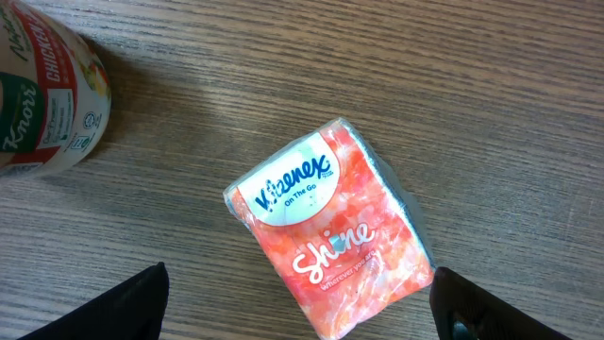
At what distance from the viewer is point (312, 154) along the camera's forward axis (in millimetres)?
111

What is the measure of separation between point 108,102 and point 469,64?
15.8 cm

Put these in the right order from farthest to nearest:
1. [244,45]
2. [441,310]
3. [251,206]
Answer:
[244,45] → [251,206] → [441,310]

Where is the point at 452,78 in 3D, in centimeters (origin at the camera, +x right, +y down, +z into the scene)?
(6.9, -4.0, 13.6)

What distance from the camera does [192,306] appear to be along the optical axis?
0.143m

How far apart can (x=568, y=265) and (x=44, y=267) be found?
24.6cm

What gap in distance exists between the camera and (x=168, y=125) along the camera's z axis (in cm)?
13.6

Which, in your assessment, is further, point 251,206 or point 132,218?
point 132,218

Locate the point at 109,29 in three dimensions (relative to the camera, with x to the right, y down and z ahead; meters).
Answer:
(-0.083, -0.061, 0.132)

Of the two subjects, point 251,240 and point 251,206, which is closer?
point 251,206

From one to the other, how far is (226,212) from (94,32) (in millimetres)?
98

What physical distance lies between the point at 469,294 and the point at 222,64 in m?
0.123

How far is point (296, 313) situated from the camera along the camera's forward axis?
14.4 cm

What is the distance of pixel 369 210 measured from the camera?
114 mm

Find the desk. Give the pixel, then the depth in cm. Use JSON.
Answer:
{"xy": [491, 85], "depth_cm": 13.6}

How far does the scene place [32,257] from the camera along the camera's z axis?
14.0 centimetres

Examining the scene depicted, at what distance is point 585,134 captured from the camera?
13.9 centimetres

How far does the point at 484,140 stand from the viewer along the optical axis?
13.8cm
